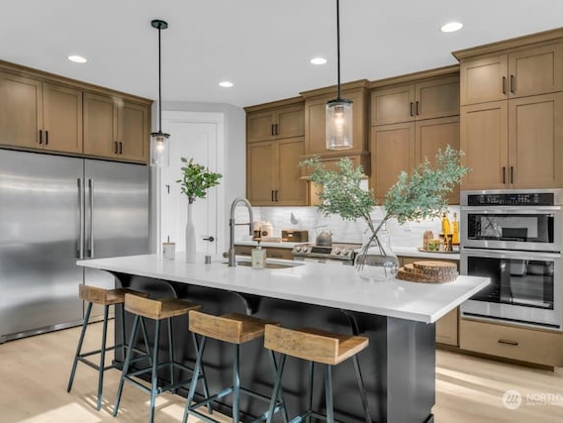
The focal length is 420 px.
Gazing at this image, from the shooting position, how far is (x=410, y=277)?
2283 mm

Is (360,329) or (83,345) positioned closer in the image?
(360,329)

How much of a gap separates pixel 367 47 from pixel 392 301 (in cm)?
248

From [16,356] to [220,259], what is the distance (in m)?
2.04

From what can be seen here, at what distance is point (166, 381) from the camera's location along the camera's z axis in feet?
9.76

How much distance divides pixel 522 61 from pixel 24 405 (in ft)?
14.4

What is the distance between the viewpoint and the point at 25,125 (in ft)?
13.4

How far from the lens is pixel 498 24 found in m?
3.08

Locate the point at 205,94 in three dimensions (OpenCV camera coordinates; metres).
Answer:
(-0.89, -1.36, 4.93)

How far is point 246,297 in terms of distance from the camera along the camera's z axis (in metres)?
2.41

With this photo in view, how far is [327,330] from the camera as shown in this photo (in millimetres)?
2194

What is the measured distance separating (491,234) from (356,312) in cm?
204

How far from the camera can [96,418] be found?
2580 millimetres

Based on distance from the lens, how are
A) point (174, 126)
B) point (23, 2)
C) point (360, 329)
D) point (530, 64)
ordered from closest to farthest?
point (360, 329)
point (23, 2)
point (530, 64)
point (174, 126)

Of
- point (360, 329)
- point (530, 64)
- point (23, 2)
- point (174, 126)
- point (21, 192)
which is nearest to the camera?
point (360, 329)

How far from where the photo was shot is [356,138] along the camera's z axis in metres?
4.54

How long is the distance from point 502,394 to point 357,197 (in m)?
1.87

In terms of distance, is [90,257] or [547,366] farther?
[90,257]

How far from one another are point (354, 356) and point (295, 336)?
0.34 metres

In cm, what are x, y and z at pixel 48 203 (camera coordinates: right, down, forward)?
(-231, -8, 421)

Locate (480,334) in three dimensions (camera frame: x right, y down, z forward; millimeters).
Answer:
(1655, 1021, 3520)

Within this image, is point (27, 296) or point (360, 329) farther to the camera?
point (27, 296)

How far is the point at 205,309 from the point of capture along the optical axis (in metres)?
2.78
